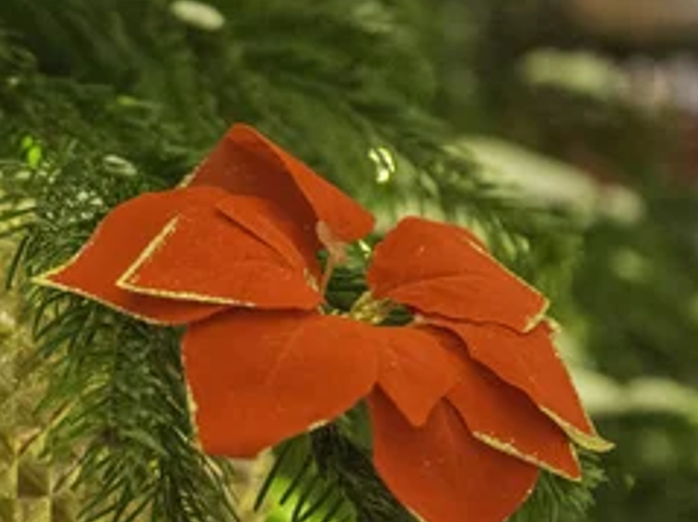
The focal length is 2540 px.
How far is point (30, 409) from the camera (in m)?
0.865
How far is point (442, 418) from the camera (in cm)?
79.4
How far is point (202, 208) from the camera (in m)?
0.832
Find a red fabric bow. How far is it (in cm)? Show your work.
Location: (328, 360)
Opposite edges: (118, 208), (579, 470)
Apparent span = √((579 - 118)² + (470 - 208)²) = 530 px
Physical span ≈ 16.8 cm
Distance = focal length × physical span / apparent span = 2540 × 16.8 / 530 = 80.5 cm
